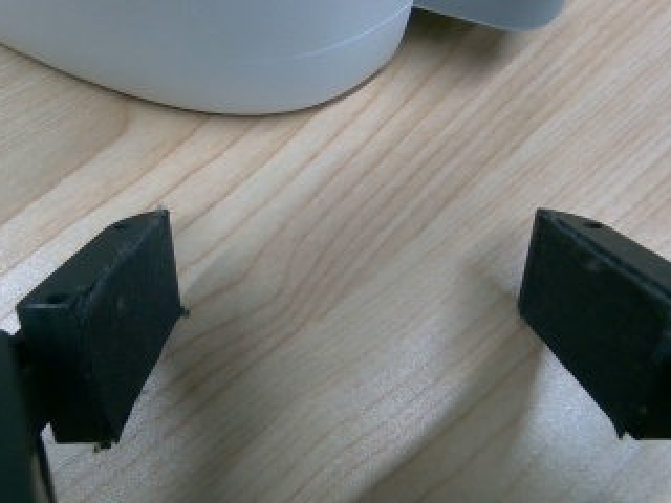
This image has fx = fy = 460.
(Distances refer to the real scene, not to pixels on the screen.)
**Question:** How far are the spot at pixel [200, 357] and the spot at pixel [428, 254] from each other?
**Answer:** Approx. 57mm.

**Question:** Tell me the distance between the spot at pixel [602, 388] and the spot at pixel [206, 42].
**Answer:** Approx. 102mm.

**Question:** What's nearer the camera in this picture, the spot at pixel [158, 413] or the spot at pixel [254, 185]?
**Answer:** The spot at pixel [158, 413].

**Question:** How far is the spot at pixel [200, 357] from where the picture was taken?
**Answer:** Approx. 95mm.

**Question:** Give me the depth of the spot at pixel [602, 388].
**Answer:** Approx. 73mm.

